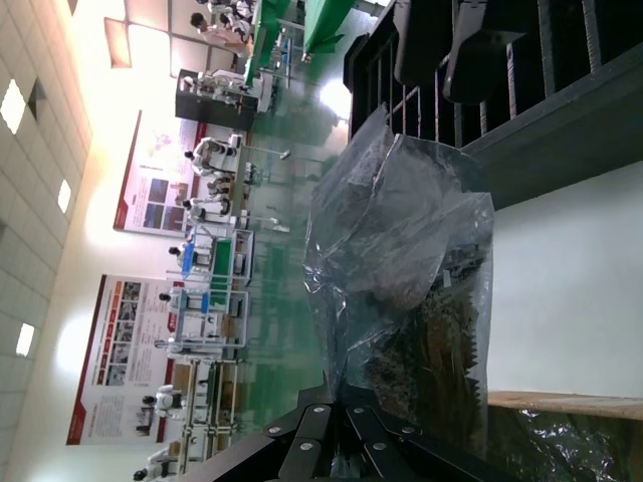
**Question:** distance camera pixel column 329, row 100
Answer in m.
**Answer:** ~4.125 m

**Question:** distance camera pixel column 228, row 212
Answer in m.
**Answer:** ~4.951 m

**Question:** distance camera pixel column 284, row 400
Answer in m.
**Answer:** ~4.107 m

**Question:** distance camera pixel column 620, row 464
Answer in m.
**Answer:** ~0.326 m

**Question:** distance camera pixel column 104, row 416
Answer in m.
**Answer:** ~6.616 m

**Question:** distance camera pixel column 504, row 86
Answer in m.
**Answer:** ~0.414 m

